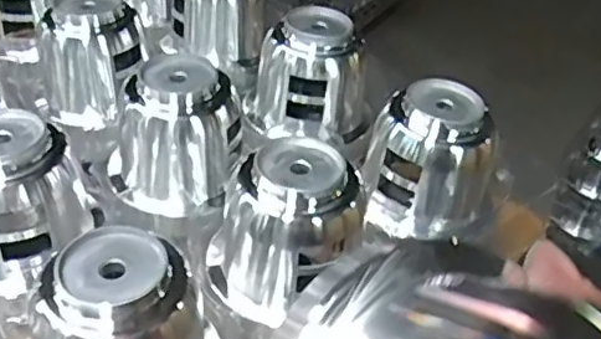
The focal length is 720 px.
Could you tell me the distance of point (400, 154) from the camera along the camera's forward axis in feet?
1.346

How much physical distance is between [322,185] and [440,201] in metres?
0.101

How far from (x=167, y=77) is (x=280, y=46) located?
0.084 metres

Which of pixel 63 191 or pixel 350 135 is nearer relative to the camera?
pixel 63 191

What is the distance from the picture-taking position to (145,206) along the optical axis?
0.434 meters

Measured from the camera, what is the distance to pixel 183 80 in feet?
1.365

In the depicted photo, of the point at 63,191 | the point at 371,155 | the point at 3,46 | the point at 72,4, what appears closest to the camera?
the point at 63,191

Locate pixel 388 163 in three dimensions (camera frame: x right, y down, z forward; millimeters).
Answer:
(50, -4, 413)

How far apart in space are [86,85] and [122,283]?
0.768 feet

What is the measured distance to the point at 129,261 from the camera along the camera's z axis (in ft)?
0.996

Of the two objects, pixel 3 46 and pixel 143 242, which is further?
pixel 3 46

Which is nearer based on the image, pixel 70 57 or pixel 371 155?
pixel 371 155

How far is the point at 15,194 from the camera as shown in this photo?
0.364 metres

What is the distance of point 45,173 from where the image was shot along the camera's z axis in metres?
0.371

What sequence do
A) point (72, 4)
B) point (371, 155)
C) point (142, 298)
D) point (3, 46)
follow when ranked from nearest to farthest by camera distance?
point (142, 298) → point (371, 155) → point (72, 4) → point (3, 46)

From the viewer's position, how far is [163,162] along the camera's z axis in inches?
16.65

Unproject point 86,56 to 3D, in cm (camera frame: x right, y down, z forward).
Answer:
(-14.3, -7.6, 48.3)

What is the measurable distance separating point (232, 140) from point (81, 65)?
12.6cm

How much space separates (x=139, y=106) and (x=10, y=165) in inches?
3.07

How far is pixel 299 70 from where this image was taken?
47.3 cm

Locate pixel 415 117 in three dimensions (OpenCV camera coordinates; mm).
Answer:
(64, -29, 405)

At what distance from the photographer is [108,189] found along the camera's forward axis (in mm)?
433

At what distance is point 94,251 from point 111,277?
14 mm
